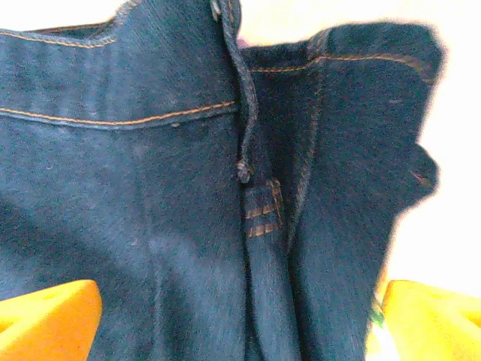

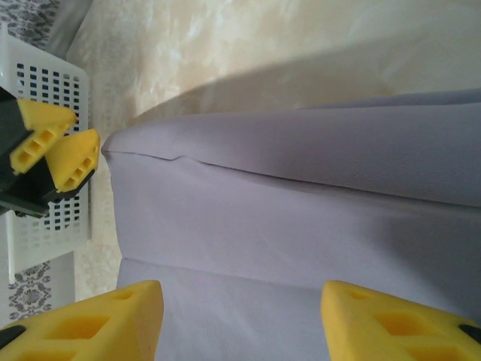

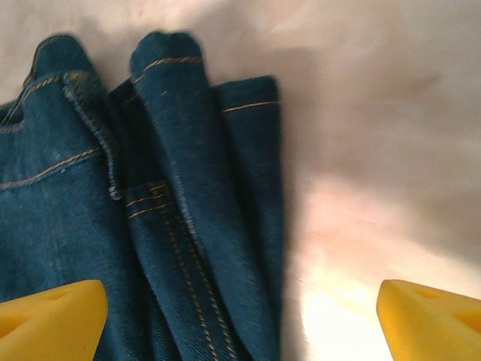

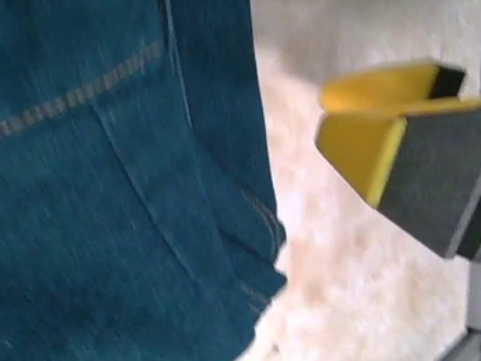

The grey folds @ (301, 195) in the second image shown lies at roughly 14.0 cm from the camera.
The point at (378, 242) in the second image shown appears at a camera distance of 11.5 cm.
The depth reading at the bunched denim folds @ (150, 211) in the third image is 14.9 cm.
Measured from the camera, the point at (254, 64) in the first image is 18.2 cm away.
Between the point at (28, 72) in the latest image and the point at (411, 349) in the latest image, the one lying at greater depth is the point at (411, 349) in the latest image.
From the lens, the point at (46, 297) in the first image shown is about 7.7 cm away.
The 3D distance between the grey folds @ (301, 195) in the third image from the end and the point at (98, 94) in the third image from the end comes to 38.9 cm.
